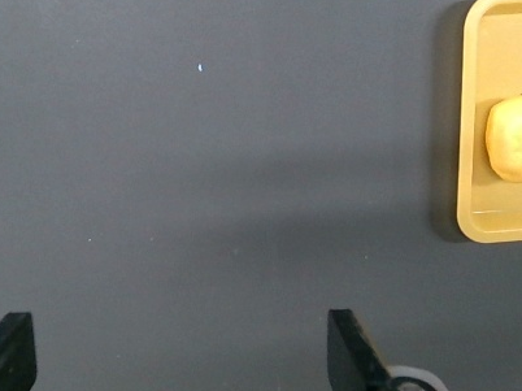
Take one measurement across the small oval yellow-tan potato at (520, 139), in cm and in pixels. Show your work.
Real span ≈ 8.6 cm
Edges: (520, 96), (520, 181)
Apparent span = 181 - 96 = 85 px
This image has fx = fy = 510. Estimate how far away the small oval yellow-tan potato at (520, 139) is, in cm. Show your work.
Distance from the camera = focal length × real span / apparent span = 510 × 8.6 / 85 = 51.6 cm
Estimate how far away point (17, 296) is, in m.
0.552
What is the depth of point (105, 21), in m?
0.498
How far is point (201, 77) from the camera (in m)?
0.515
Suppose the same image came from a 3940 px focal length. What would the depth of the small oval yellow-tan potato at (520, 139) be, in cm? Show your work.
Distance from the camera = focal length × real span / apparent span = 3940 × 8.6 / 85 = 398.6 cm
